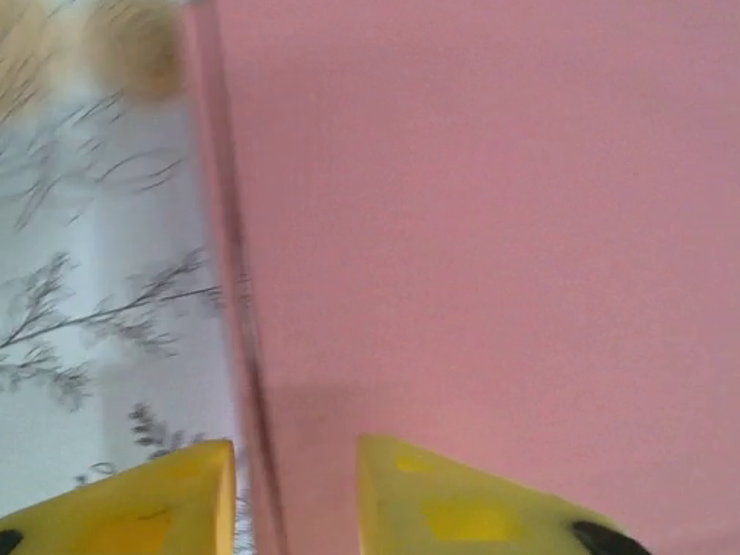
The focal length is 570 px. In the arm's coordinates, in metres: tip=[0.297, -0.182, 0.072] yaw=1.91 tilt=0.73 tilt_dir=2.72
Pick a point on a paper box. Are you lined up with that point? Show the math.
Paper box: at (487, 198)
Spot straight below the gripper: (176, 407)
Error right in the picture ≈ 0.057 m
Error up in the picture ≈ 0.049 m
Picture right, in the arm's axes = (cos(yaw), sin(yaw)) = (cos(1.91), sin(1.91)) = (-0.333, 0.943)
Picture up, in the arm's axes = (-sin(yaw), cos(yaw)) = (-0.943, -0.333)
Move = error right * picture right + error up * picture up = 0.057 * (-0.333, 0.943) + 0.049 * (-0.943, -0.333) = (-0.065, 0.037) m
Target = tip + move = (0.297, -0.182) + (-0.065, 0.037) = (0.232, -0.145) m
Distance to move = sqrt((-0.065)^2 + 0.037^2) = 0.075 m
Lined up (within 0.02 m)? 0.075 >= 0.02, so no
